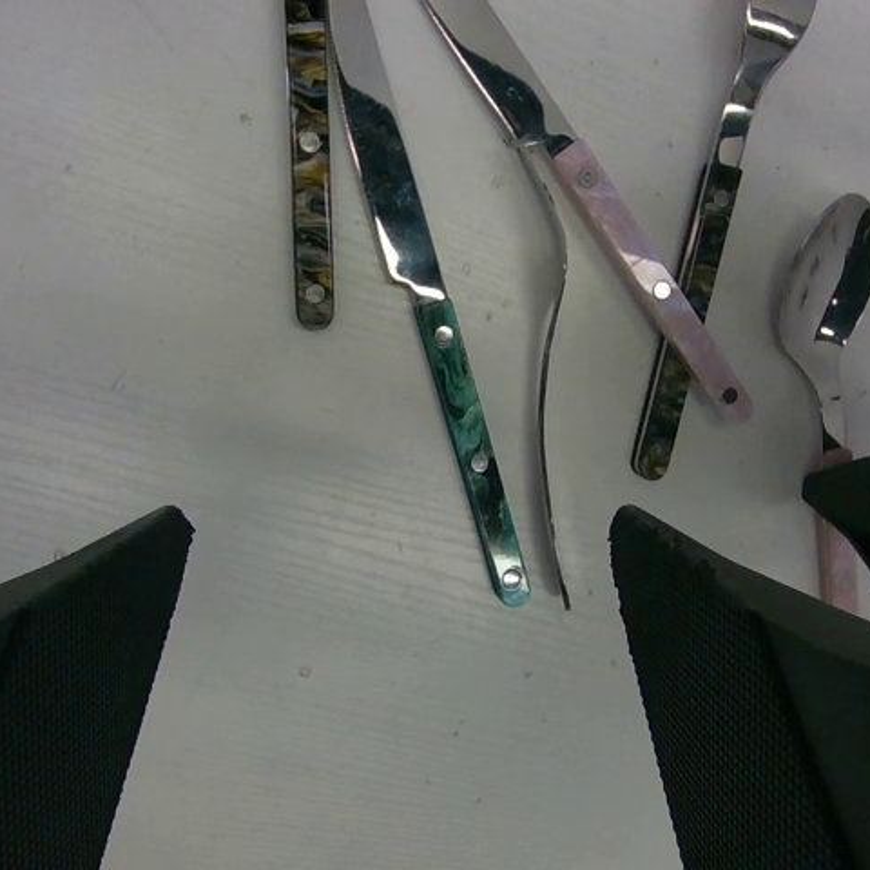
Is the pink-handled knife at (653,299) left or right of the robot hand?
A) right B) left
A
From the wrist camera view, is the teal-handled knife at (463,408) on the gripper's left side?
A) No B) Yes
A
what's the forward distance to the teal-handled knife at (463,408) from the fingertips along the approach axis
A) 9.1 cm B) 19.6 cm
A
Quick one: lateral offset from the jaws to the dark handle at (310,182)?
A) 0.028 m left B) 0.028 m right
A
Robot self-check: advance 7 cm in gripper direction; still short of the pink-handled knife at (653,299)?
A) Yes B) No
A
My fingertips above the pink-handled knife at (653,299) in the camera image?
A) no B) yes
A
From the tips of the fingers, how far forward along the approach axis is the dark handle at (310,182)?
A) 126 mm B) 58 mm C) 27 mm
A
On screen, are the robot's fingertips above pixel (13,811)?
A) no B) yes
B
